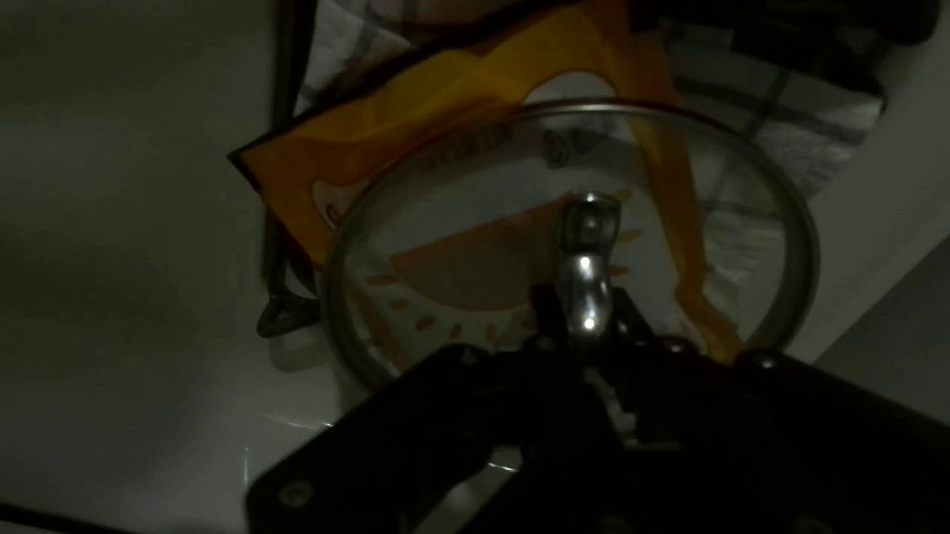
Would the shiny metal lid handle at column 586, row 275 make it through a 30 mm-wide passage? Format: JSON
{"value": true}
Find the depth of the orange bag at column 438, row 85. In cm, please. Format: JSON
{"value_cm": 15}
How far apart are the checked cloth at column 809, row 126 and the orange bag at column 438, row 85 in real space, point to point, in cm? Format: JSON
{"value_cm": 12}
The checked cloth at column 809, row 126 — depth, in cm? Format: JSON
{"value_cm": 18}
